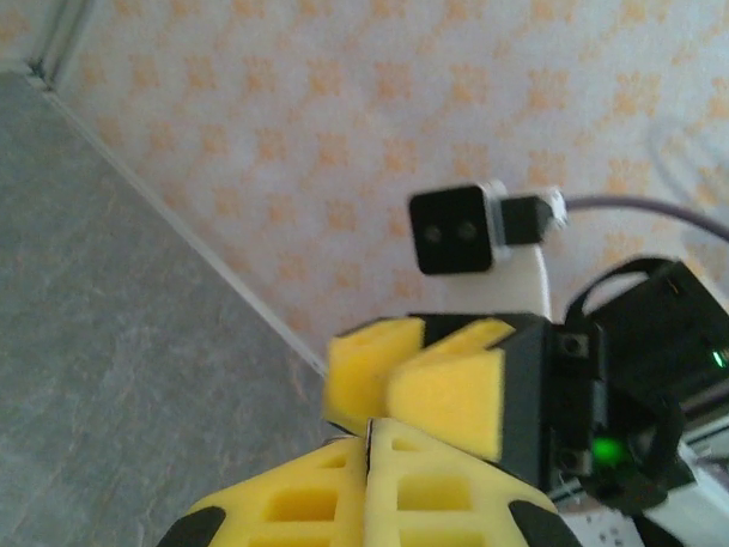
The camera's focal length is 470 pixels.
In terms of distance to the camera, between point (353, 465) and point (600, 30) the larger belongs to point (600, 30).
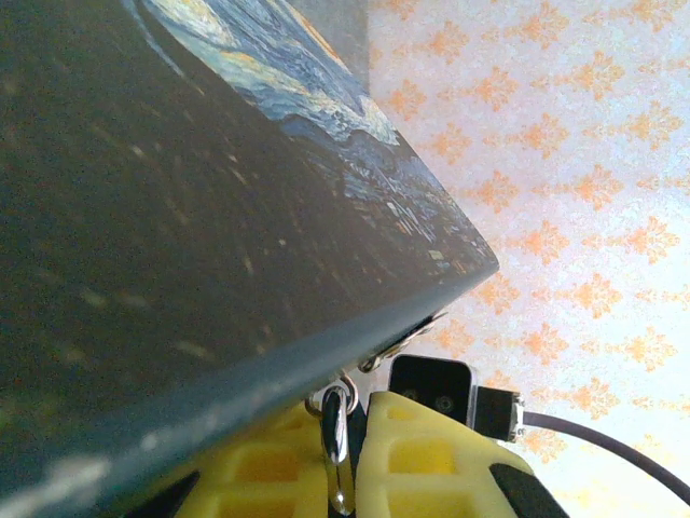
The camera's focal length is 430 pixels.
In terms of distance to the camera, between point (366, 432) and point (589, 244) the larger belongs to point (589, 244).
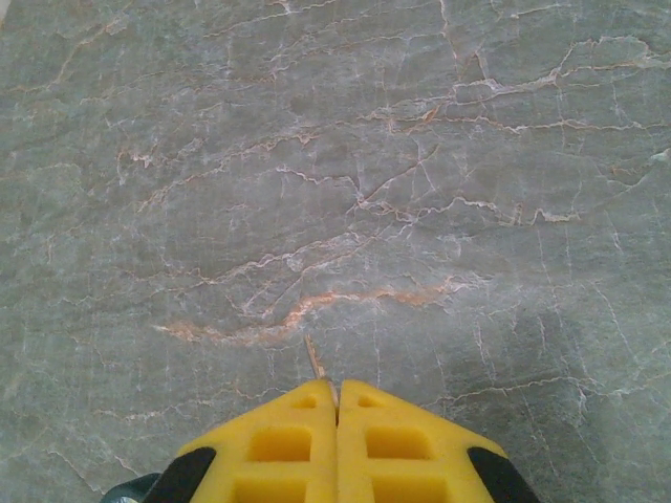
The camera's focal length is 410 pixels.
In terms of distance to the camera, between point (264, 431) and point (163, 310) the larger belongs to point (163, 310).
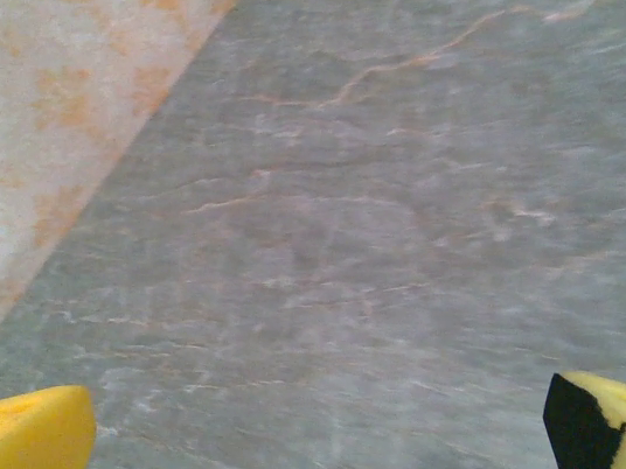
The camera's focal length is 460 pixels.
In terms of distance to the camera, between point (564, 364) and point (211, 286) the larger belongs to point (211, 286).
